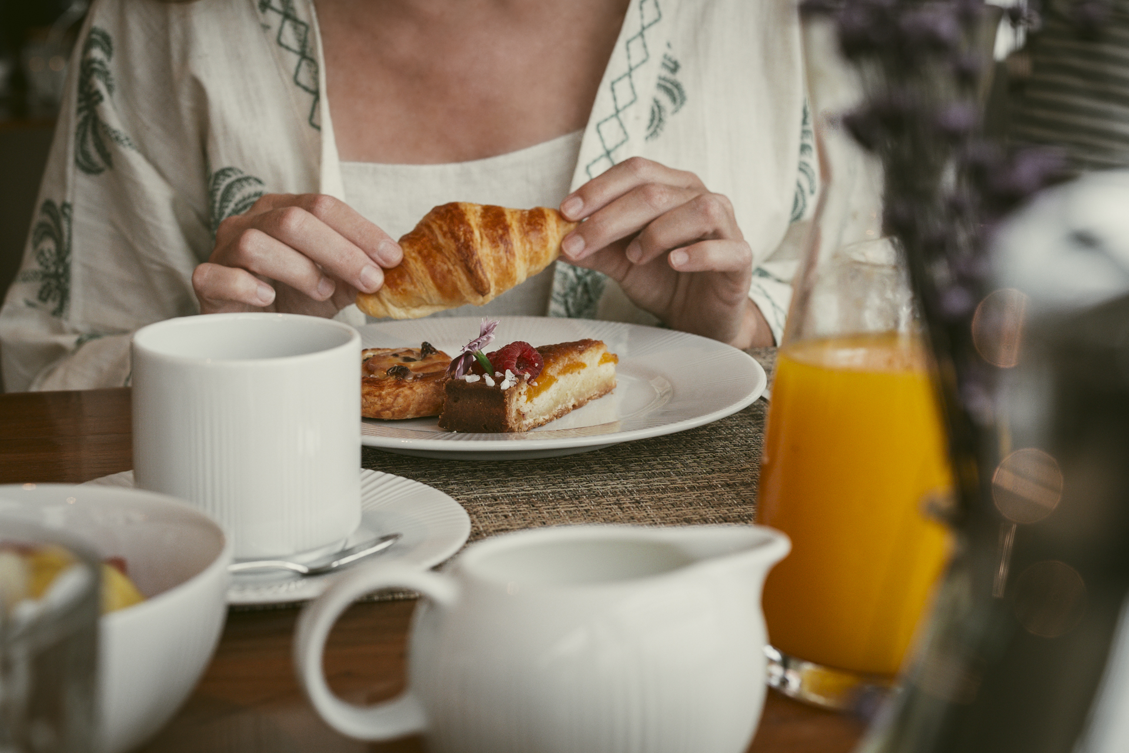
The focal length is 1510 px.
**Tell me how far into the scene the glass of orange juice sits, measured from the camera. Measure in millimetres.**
Approximately 490 millimeters.

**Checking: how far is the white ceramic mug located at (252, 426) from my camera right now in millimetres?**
Approximately 521 millimeters.

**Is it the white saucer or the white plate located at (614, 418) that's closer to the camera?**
The white saucer.

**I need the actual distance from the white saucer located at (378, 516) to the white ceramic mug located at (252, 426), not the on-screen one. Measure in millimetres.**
Approximately 84 millimeters.

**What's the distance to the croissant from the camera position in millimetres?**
Approximately 869 millimeters.

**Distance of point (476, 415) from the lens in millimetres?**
Approximately 781 millimeters.

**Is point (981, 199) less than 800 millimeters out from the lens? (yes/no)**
Yes.

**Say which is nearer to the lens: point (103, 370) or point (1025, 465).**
Point (1025, 465).

